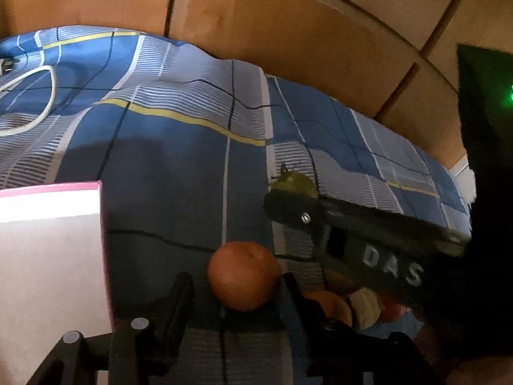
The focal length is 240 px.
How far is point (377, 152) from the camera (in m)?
0.282
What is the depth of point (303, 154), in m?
0.196
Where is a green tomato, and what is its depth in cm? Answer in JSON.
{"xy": [294, 183], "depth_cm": 14.6}
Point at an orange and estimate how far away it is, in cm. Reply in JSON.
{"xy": [244, 275], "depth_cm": 11.4}
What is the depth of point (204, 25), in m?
0.239
